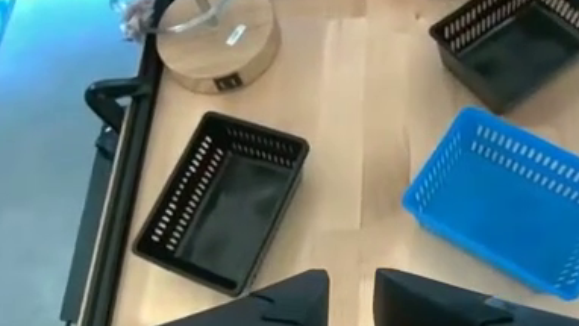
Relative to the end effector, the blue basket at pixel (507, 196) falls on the right.
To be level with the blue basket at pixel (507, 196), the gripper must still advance 13.3 in.
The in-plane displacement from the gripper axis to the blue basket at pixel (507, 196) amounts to 6.9 in to the right and 3.5 in down.
